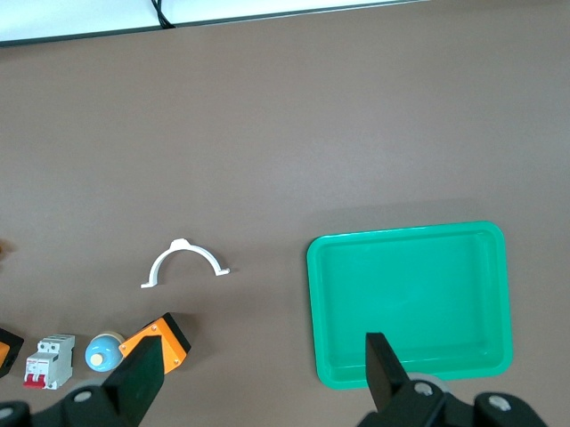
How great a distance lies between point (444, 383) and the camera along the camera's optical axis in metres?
0.602

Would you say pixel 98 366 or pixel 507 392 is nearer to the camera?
pixel 98 366

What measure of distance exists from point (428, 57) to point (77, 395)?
26.06 inches

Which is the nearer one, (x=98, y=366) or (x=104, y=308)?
(x=98, y=366)

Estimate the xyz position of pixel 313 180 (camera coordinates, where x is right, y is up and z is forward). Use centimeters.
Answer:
(4.6, 6.0, 59.6)

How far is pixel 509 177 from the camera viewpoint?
594 mm

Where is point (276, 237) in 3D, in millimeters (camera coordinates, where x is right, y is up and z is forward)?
(-18, -40, 599)

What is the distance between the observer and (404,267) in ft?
1.963

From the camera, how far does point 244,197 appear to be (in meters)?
0.597

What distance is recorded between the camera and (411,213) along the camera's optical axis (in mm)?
596

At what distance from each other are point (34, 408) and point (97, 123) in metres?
0.519

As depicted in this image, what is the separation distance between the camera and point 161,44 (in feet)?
1.939

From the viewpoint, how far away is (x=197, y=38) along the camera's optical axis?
0.591 metres

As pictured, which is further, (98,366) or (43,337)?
(43,337)

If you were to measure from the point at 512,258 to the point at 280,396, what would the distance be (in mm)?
475

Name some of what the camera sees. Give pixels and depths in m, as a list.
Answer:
- circuit breaker (50, 360): 0.543 m
- green tray (404, 234): 0.580 m

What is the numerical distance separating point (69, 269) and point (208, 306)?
254mm

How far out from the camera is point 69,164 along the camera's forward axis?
23.50 inches
